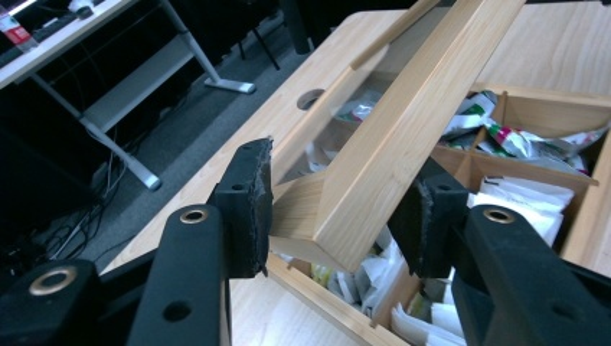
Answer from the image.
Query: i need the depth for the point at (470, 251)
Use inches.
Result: about 2.8 in
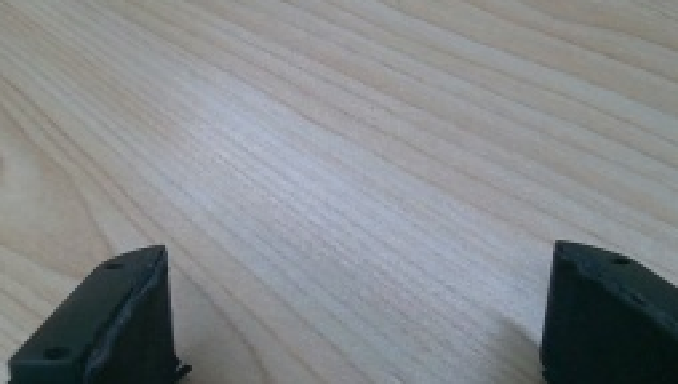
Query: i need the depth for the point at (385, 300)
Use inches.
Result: about 4.3 in
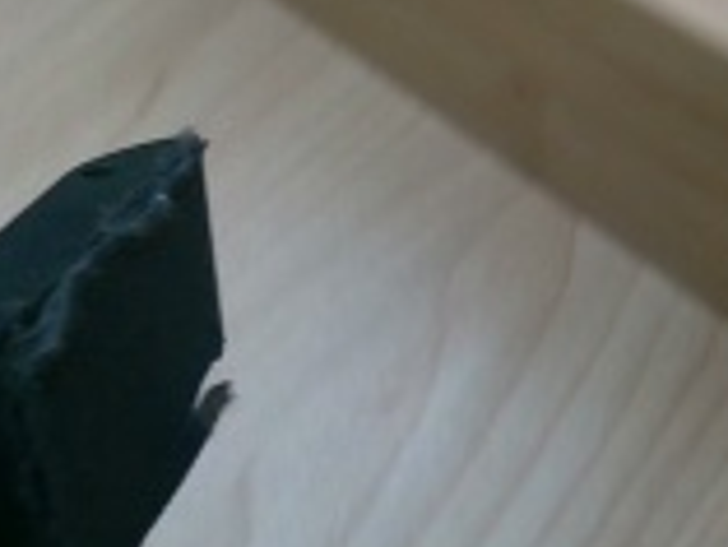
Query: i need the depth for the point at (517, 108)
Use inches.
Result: about 7.7 in
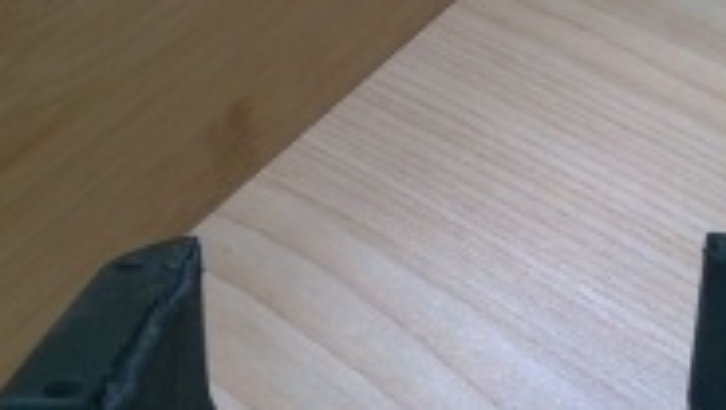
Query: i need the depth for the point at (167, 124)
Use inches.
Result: about 6.4 in
